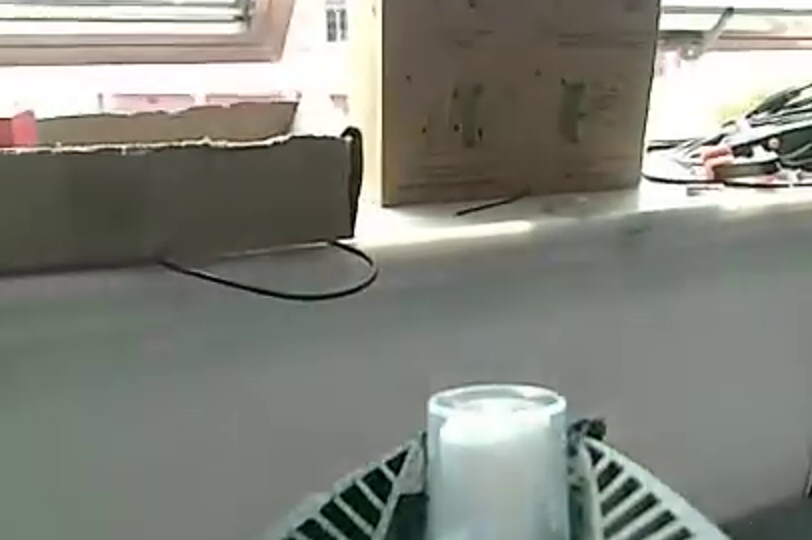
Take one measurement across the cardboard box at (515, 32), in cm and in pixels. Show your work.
Real span ≈ 18.5 cm
Endpoints: (353, 32), (655, 32)
Apparent span = 655 − 353 = 302 px
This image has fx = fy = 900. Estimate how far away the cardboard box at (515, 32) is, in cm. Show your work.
Distance = focal length × real span / apparent span = 900 × 18.5 / 302 = 55.1 cm
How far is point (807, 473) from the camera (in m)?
0.725
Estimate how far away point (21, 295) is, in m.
0.371
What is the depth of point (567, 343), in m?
0.568
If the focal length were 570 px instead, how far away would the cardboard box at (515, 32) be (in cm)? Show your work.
Distance = focal length × real span / apparent span = 570 × 18.5 / 302 = 34.9 cm
